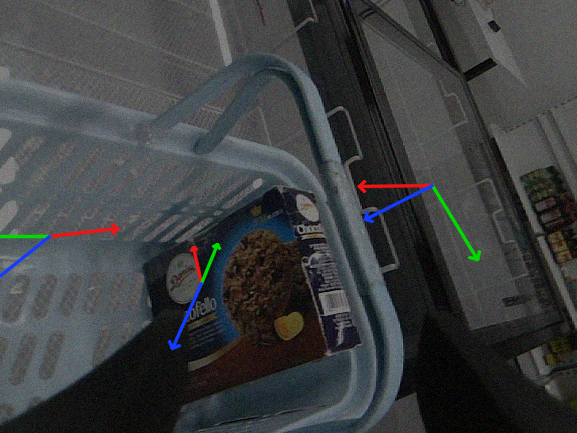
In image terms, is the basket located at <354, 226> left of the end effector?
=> nope
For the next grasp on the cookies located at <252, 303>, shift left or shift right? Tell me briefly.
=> Should be left.
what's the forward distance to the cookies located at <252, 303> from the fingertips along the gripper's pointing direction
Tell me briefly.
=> Still 194 mm.
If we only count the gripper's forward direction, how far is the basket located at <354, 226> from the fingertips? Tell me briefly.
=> 82 mm in the pointing direction.
